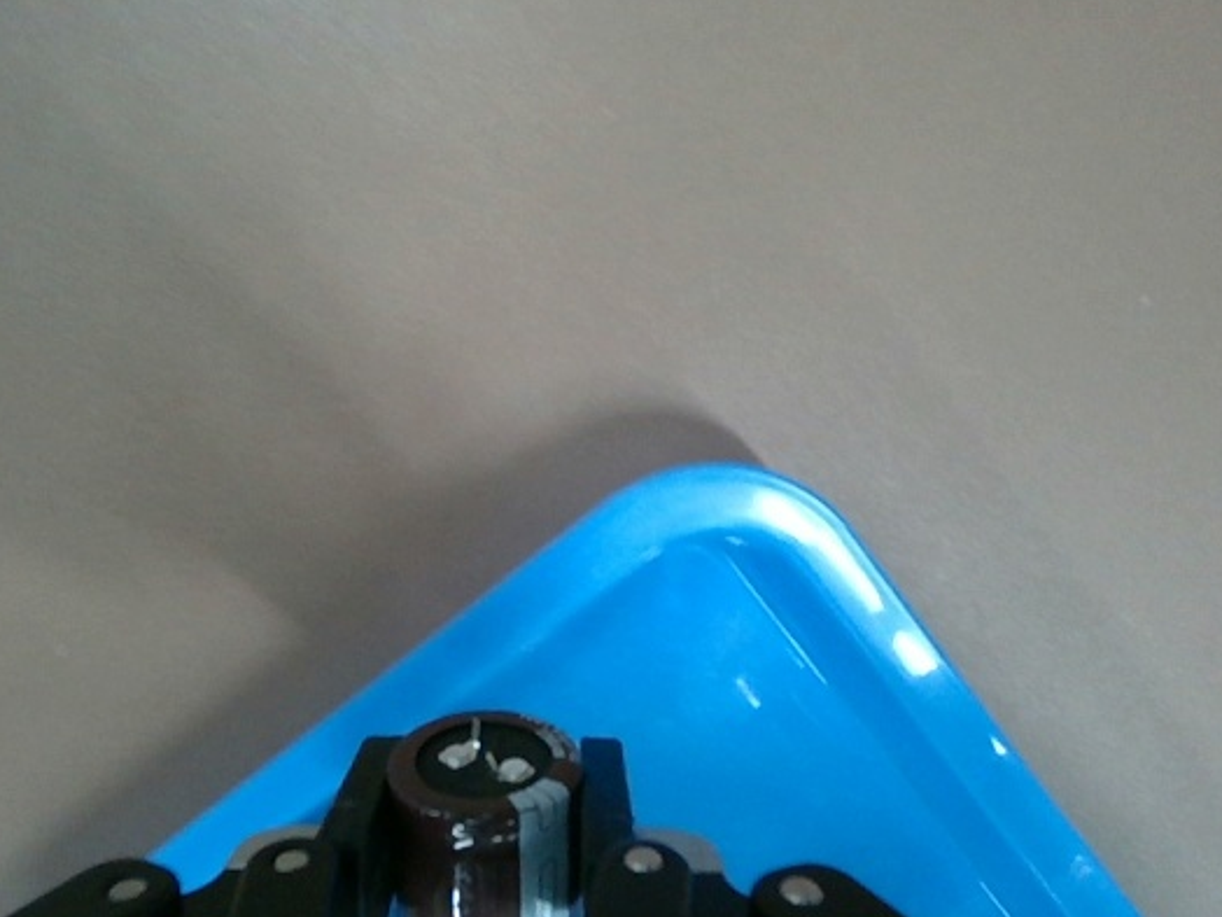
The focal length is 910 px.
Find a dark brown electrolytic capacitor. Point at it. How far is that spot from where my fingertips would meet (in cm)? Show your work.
Where the fingertips would meet: pixel (489, 823), depth ~ 16.4 cm
Dark brown electrolytic capacitor: pixel (483, 785), depth ~ 13.4 cm
Forward = object depth - fingertip depth = 13.4 - 16.4 = -3.0 cm
Right of the fingertips ~ 0.1 cm
Down from the fingertips ~ -1.7 cm
Straight-line distance = sqrt(forward**2 + right**2 + down**2) = sqrt((-3.0)**2 + 0.1**2 + (-1.7)**2) = 3.4 cm
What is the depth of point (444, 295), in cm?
20.3
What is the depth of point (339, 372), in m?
0.21
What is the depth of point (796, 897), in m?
0.11
